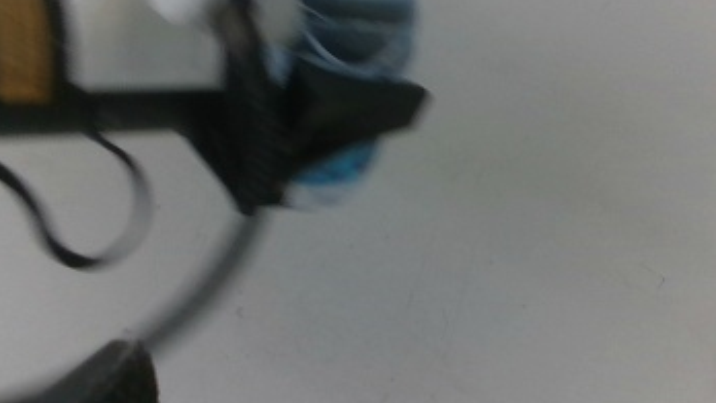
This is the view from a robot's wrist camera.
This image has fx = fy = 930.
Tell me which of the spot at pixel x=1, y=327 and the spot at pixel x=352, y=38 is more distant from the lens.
It would be the spot at pixel x=1, y=327.

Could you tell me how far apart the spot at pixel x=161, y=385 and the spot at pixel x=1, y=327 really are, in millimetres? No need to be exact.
Just about 95 mm.

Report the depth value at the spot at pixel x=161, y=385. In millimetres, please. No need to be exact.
Maybe 471 mm.

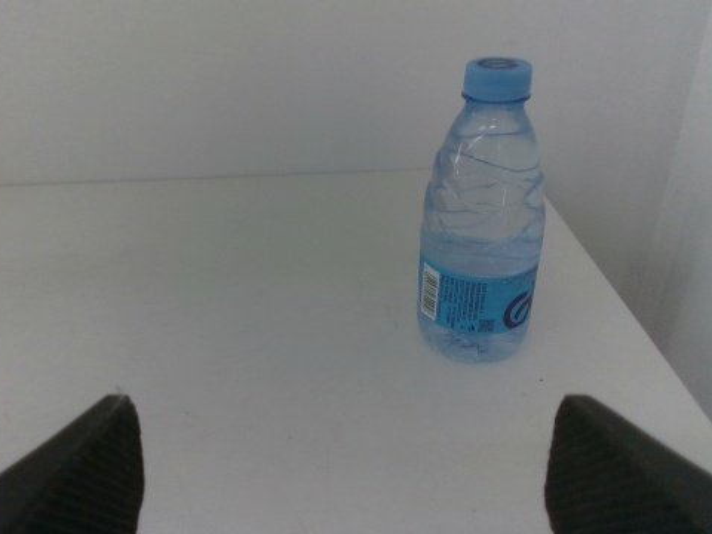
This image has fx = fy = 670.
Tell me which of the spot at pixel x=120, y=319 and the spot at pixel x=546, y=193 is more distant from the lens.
It would be the spot at pixel x=546, y=193.

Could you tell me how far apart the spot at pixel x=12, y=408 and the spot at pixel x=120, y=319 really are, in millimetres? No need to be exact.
Just about 94 mm.

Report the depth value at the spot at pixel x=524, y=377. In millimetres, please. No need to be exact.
Maybe 395 mm.

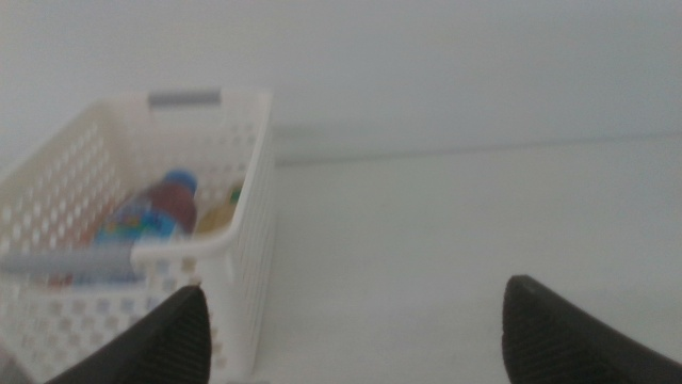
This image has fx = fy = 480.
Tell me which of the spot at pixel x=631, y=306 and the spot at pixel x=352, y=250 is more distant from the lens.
It would be the spot at pixel x=352, y=250.

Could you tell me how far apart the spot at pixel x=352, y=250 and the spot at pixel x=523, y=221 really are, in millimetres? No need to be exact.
Just about 175 mm.

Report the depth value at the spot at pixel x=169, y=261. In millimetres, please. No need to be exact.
Maybe 269 mm.

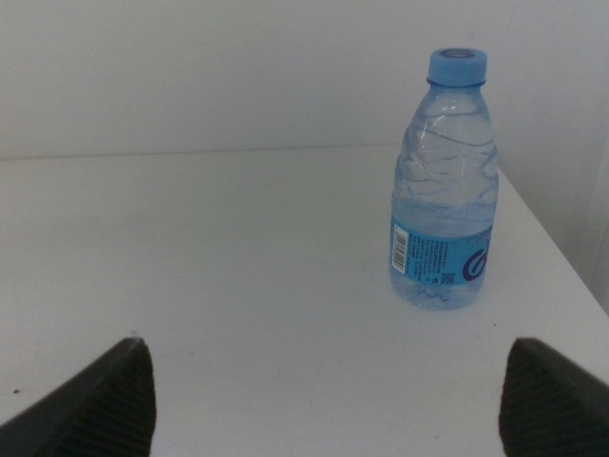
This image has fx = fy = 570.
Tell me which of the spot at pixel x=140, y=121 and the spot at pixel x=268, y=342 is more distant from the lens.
It would be the spot at pixel x=140, y=121.

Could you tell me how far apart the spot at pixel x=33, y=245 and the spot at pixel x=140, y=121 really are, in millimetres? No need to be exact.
Just about 190 mm.

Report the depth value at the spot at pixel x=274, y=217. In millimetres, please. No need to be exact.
Maybe 517 mm.

